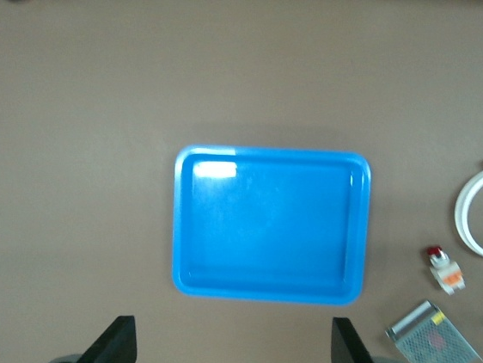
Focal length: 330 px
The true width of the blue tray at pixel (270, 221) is 33.4 cm.
